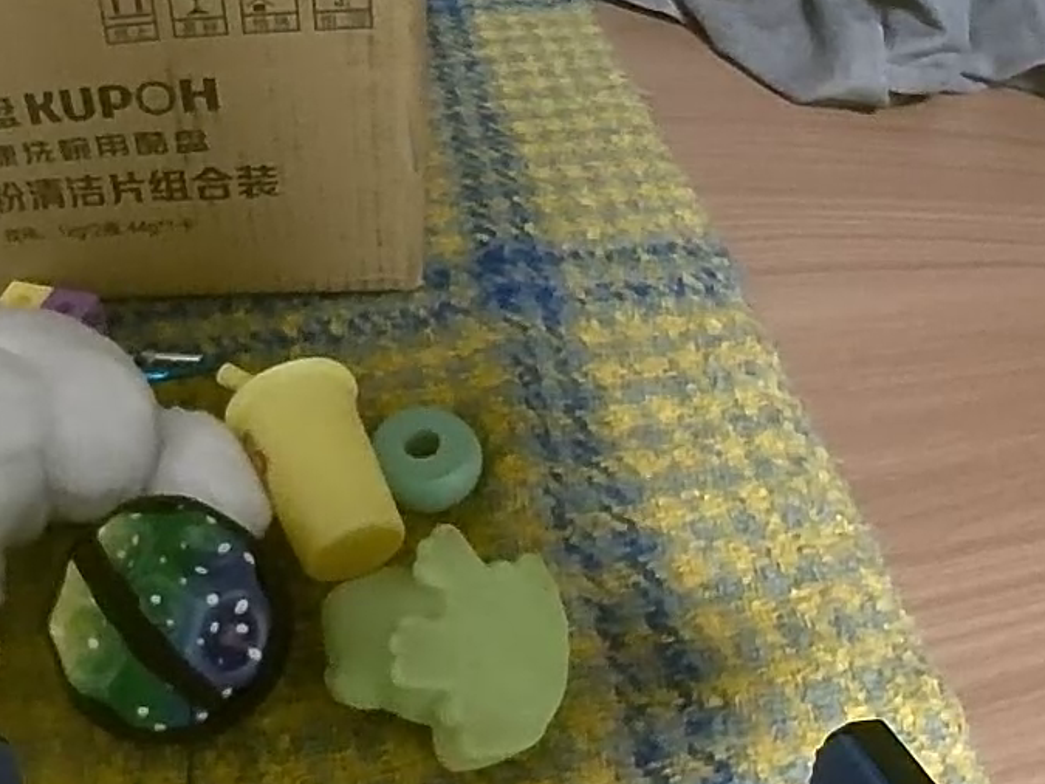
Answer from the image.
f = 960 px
Point to the yellow cup, then give the depth in centimetres. Format: JSON
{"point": [322, 462], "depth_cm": 26}

